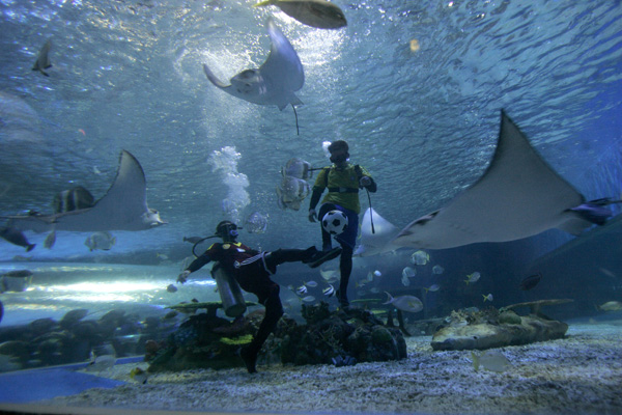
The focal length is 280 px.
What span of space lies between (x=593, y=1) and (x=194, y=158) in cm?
1266

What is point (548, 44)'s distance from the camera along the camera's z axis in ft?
25.7

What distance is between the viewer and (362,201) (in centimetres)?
1622

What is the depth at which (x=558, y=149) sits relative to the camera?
44.6 feet

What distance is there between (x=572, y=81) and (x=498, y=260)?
335 inches

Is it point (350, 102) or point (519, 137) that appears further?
point (350, 102)

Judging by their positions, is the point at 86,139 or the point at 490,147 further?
the point at 490,147

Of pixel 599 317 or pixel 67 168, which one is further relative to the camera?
pixel 599 317

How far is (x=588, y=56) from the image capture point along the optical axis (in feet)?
27.6

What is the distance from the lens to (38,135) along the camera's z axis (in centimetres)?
862

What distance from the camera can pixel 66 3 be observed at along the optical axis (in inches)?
219

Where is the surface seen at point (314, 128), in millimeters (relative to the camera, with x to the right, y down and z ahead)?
(132, -2884, 10047)

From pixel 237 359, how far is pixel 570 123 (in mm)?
15128

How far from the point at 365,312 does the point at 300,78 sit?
4.00 m

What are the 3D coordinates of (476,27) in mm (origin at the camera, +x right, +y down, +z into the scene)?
(4175, -4541, 6977)

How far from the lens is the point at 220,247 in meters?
4.12

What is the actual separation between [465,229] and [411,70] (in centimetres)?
676

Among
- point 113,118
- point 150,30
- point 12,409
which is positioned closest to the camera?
point 12,409

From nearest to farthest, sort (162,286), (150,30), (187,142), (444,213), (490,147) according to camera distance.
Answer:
(444,213)
(150,30)
(187,142)
(490,147)
(162,286)

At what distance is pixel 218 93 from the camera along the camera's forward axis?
321 inches

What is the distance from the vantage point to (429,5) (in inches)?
249

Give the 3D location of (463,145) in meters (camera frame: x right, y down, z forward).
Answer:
(6.63, -2.68, 11.98)

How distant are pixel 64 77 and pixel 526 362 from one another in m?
10.4
